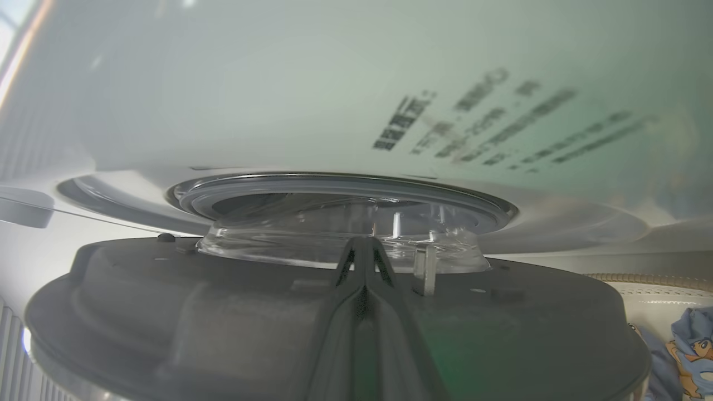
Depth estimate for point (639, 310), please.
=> 38.9 cm
